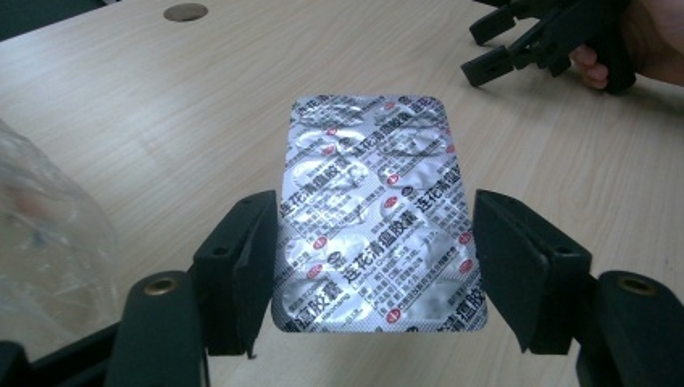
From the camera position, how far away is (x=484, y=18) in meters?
0.359

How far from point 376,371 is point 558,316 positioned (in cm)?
11.9

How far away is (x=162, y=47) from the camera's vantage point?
1.166 feet

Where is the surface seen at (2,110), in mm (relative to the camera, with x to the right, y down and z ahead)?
(-278, -68, 285)

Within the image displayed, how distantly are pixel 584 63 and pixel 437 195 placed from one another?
0.963 feet

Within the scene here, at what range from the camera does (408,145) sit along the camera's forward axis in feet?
0.390

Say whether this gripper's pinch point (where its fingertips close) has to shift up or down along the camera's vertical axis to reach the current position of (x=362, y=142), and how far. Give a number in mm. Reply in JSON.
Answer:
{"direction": "up", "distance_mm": 25}

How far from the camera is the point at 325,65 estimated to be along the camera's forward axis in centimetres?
34.0

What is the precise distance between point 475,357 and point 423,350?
0.085ft

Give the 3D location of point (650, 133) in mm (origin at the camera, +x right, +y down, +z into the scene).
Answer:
(258, -51, 291)

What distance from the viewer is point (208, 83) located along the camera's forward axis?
1.040 ft

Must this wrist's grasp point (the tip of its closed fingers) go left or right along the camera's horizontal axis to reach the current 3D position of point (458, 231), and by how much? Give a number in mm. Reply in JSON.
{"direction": "right", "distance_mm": 23}

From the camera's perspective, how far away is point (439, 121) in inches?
5.00

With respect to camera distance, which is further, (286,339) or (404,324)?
(286,339)

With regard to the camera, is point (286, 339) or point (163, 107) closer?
point (286, 339)

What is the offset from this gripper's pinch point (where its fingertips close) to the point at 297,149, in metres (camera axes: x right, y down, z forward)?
(-0.025, -0.023, 0.006)

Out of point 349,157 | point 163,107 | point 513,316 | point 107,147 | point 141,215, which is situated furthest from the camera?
point 163,107

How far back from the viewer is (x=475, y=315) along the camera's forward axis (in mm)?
88

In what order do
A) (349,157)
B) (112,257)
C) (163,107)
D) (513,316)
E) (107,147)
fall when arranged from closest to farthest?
1. (513,316)
2. (349,157)
3. (112,257)
4. (107,147)
5. (163,107)

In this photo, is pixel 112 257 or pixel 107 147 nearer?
pixel 112 257

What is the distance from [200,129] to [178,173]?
4.7cm

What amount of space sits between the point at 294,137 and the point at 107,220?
16.4 cm

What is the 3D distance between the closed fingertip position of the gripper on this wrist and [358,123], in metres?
0.036

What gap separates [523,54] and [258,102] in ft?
0.722

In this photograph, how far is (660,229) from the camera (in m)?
0.227

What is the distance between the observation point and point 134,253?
20.6 centimetres

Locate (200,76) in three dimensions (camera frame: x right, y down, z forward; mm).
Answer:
(-131, -109, 324)
